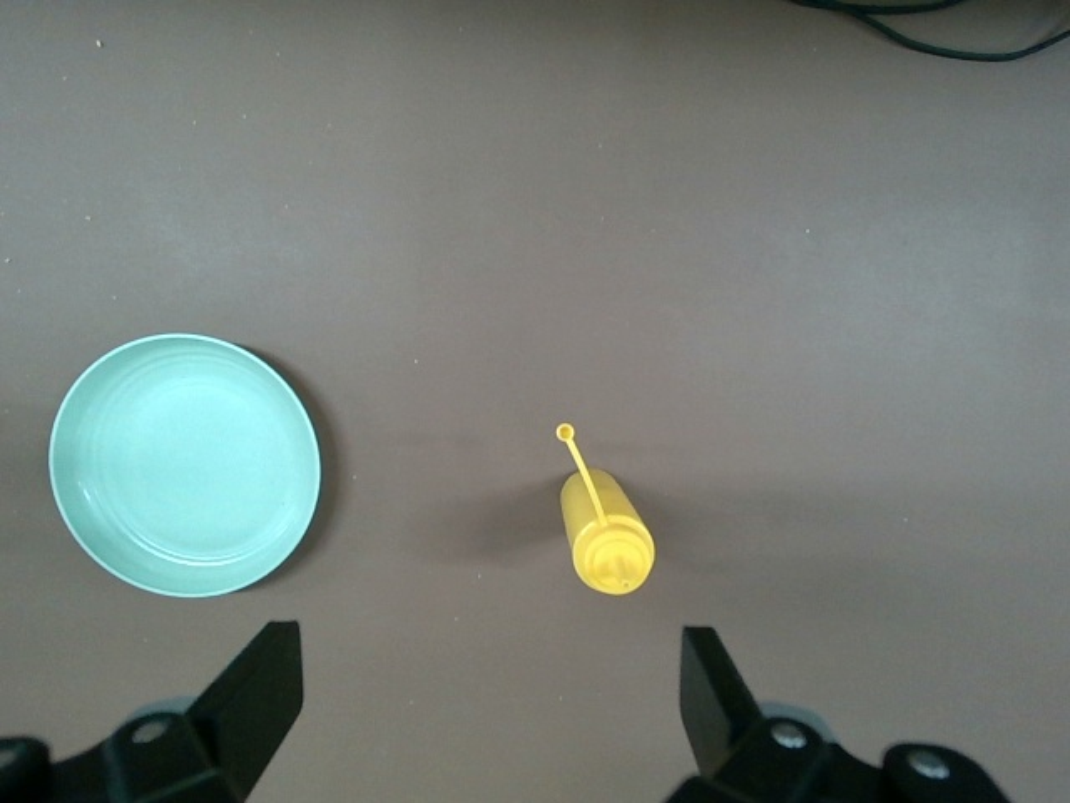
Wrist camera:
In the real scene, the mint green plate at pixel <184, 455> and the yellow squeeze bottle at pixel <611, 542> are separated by 34.2 centimetres, point to point.
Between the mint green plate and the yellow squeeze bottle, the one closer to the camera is the yellow squeeze bottle.
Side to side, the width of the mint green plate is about 19.8 centimetres.
